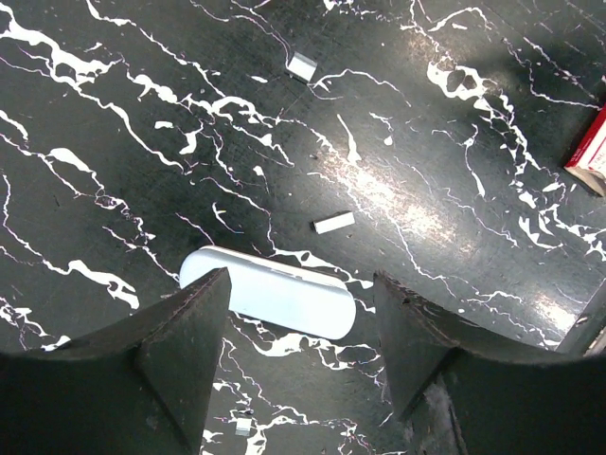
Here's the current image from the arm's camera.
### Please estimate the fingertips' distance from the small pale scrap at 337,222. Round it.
10 centimeters.

